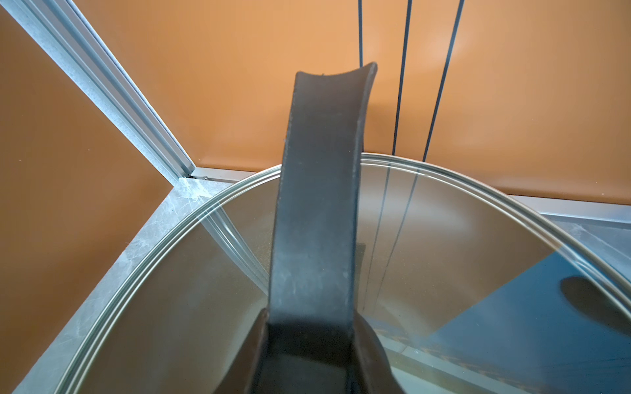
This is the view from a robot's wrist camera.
<question>Depth of point (70, 278) from the viewer?</question>
<answer>293 mm</answer>
<question>900 mm: is point (223, 137) farther than that from the camera? True or false?</question>
<answer>False</answer>
<question>how far behind point (460, 128), depth-wise, is point (195, 87)?</question>
<answer>61 mm</answer>
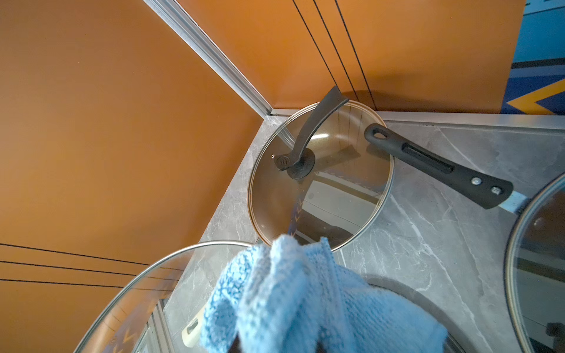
<question>Depth of point (420, 39) from the viewer?</question>
<answer>297 mm</answer>
<question>300 mm: is point (111, 95) farther than that from the camera? True or false?</question>
<answer>True</answer>
<question>how far behind point (300, 34), depth-wise, is point (301, 82)?</question>
<answer>135 mm</answer>
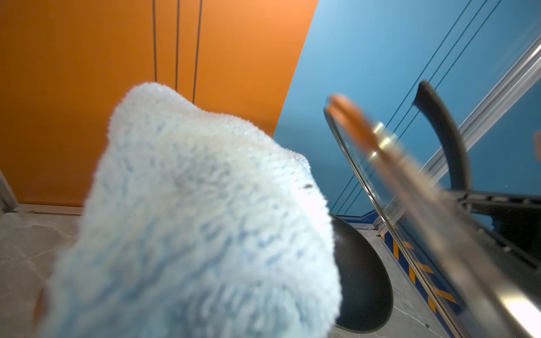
<question>Depth of point (383, 92) from the viewer?</question>
<answer>485 mm</answer>
<question>650 mm: is point (115, 13) farther than that from the camera? True or false?</question>
<answer>False</answer>
<question>how far behind point (377, 288), depth-wise, is point (407, 278)?</question>
<answer>132 mm</answer>
